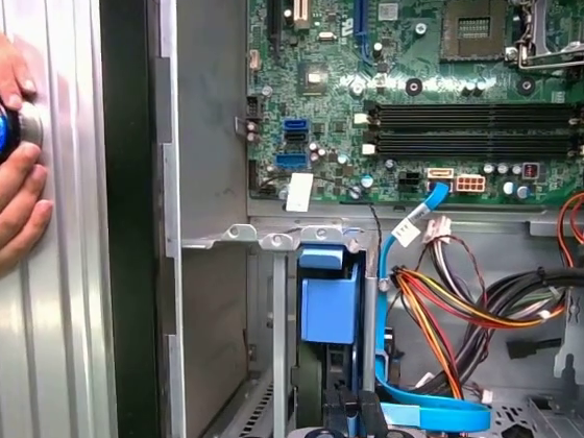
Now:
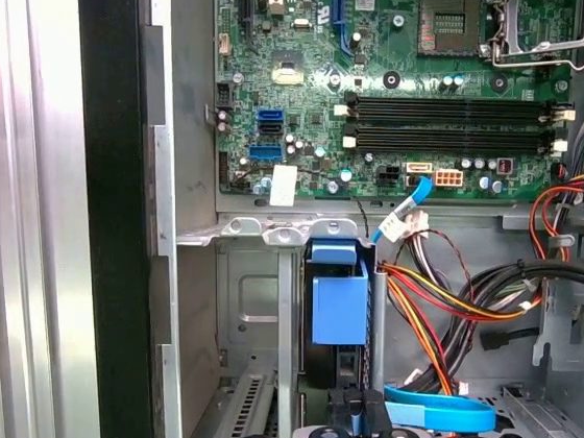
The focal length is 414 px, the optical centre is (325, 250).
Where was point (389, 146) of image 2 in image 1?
[410, 152]
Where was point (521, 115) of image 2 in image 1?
[550, 118]
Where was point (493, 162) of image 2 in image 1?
[518, 166]
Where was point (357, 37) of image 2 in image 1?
[378, 46]
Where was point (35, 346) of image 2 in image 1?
[93, 333]
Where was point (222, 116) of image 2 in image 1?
[251, 127]
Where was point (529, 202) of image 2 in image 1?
[558, 208]
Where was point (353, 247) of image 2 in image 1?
[340, 252]
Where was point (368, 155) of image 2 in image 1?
[389, 162]
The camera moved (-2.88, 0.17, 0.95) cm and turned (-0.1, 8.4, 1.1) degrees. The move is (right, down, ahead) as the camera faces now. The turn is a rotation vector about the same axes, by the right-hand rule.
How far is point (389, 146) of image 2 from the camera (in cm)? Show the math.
Same point in image 1: (410, 152)
Lens distortion: small
With the camera's turn undone = (410, 152) rotated by (0.1, -8.4, -1.1) degrees = (346, 152)
Disparity in x = 346 − 389 = -43 px
Pixels from centre = 346 − 325 = 21 px
Depth = (focal length × move right − pixels from centre × move ahead) / disparity = (414 × (-2.88) − 21 × 0.95) / (-43) = (-1192.32 − 19.95) / (-43) = -1212.27 / (-43) = 28.2 cm
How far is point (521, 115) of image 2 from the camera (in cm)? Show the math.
Same point in image 1: (550, 118)
Lens distortion: small
With the camera's turn undone = (550, 118) rotated by (0.1, -8.4, -1.1) degrees = (474, 122)
Disparity in x = 474 − 521 = -47 px
Pixels from centre = 474 − 325 = 149 px
Depth = (focal length × move right − pixels from centre × move ahead) / disparity = (414 × (-2.88) − 149 × 0.95) / (-47) = (-1192.32 − 141.55) / (-47) = -1333.87 / (-47) = 28.4 cm
